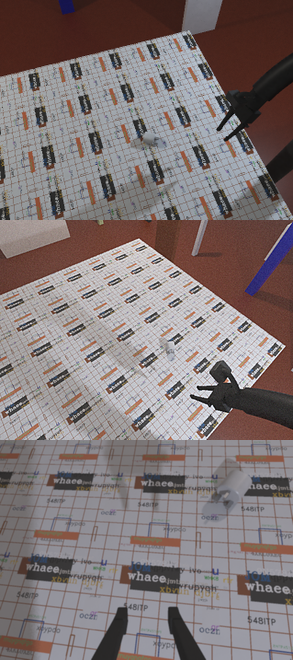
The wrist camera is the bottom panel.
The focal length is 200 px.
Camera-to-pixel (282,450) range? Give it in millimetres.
Pixel (282,450) sits about 355 mm away.

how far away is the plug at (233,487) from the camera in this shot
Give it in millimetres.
Roughly 300 mm from the viewpoint.

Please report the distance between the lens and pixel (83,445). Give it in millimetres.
Maybe 406 mm.

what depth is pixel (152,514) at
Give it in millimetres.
The depth is 336 mm.

